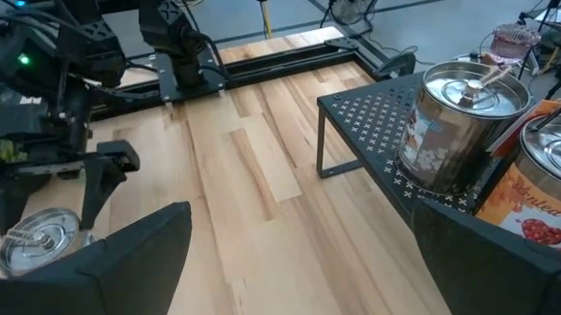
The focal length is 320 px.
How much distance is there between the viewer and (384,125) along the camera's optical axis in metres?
0.351

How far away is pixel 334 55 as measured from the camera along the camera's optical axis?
2.336 ft

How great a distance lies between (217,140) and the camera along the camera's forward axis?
550 mm

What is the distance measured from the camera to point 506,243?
0.073 m

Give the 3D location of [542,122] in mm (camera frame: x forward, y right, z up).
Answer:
(213, 176, 23)

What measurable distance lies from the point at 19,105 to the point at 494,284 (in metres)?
0.407

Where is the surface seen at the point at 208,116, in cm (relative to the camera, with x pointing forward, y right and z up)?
(59.7, -13.7, 7.7)

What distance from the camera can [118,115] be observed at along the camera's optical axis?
610mm

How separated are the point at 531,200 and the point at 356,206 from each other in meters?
0.255

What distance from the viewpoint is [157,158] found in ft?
1.720

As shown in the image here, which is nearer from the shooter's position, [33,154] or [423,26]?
[33,154]

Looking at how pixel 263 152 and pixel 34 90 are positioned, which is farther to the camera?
pixel 263 152

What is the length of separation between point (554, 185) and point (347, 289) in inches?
9.46

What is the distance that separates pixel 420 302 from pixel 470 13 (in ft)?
10.874

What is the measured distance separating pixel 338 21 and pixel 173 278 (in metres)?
2.948

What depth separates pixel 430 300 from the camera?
0.349 meters

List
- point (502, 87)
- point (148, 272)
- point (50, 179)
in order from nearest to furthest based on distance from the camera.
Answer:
1. point (148, 272)
2. point (502, 87)
3. point (50, 179)

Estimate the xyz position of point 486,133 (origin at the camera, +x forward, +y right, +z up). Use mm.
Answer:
(231, 151, 18)

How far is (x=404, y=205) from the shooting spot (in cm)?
27.7

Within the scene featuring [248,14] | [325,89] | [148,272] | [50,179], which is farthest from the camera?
[248,14]

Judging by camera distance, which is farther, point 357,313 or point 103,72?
point 103,72

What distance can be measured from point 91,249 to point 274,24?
3108 millimetres

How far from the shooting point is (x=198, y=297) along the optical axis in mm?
362
